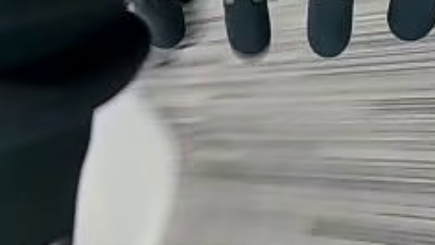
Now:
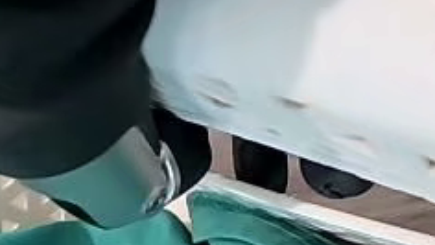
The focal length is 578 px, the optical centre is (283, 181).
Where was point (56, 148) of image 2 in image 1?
on the gripper
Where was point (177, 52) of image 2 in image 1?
moved
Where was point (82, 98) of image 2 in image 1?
on the gripper
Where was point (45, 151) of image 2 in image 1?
on the gripper
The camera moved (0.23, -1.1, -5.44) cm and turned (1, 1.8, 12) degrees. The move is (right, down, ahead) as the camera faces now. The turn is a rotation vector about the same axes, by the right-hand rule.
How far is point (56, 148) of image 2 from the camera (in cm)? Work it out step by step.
In image 1: it moves with the camera, so can't triangulate
Estimated depth ≈ 7.0 cm
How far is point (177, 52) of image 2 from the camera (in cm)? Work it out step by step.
In image 1: it moved, so can't triangulate
Estimated depth ≈ 7.1 cm
